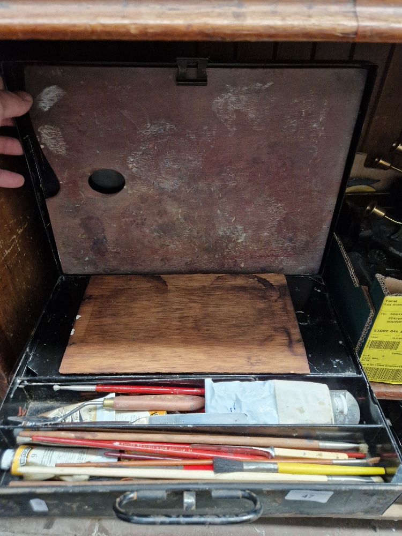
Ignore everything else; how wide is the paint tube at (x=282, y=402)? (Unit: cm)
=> 4
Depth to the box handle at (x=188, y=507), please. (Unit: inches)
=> 16
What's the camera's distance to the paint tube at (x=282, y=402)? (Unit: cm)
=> 46
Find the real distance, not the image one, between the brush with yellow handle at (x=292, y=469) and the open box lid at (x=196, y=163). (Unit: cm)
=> 31
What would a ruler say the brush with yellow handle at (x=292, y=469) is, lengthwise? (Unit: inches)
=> 6
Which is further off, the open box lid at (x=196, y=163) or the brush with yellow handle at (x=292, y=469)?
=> open box lid
